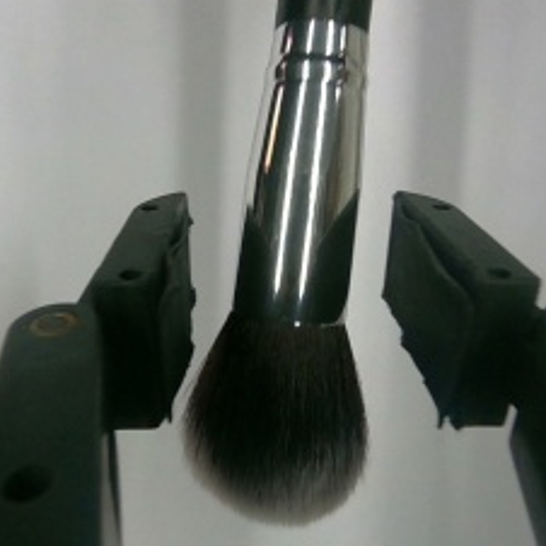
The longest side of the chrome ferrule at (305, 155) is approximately 55 millimeters.
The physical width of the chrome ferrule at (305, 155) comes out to 21 millimeters.
